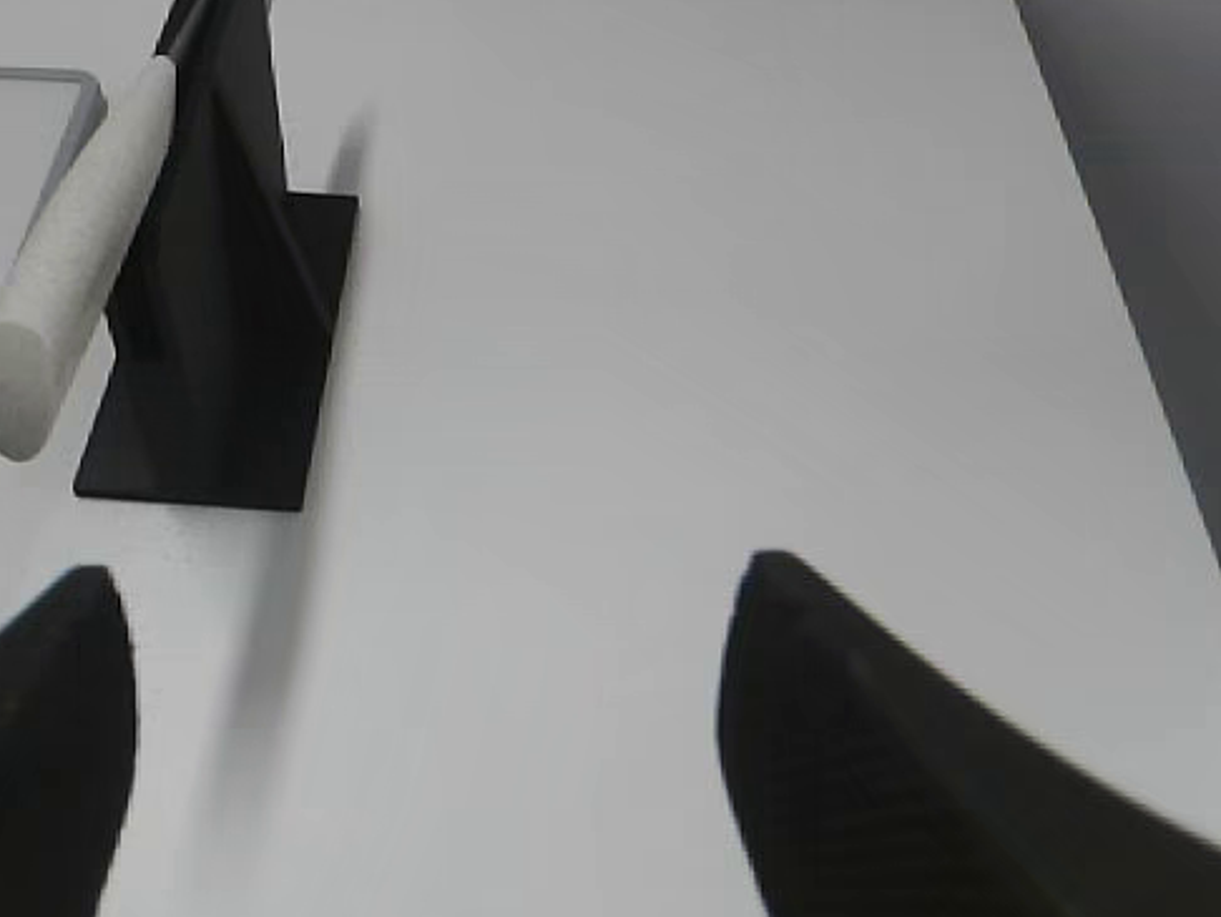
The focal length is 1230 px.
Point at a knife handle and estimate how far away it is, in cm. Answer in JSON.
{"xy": [36, 332], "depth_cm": 26.7}
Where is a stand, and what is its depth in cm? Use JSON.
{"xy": [227, 295], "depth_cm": 41.9}
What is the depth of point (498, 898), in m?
0.34
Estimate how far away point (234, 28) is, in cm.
40.3
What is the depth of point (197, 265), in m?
0.38
